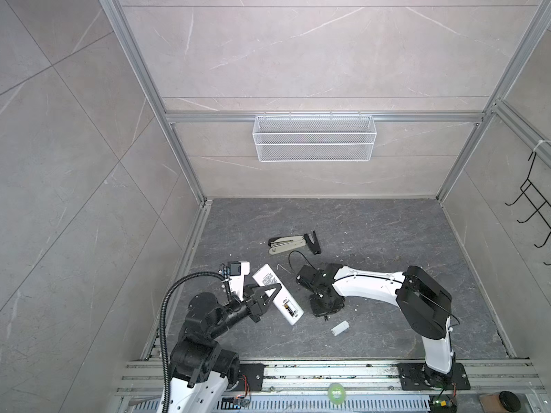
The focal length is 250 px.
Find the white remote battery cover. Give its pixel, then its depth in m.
(341, 327), 0.847 m
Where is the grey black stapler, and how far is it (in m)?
(278, 244), 1.036 m
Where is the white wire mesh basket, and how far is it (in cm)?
(274, 141), 89.8 cm
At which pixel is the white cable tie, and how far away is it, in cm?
(540, 141), 70.9 cm
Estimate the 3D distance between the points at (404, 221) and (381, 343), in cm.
54.8
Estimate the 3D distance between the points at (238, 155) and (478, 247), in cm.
106.7
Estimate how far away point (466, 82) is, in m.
0.856
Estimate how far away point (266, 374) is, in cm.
76.3
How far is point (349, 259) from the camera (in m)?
1.015
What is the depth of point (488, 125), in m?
0.945
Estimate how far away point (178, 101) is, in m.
0.906
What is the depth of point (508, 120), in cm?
82.4
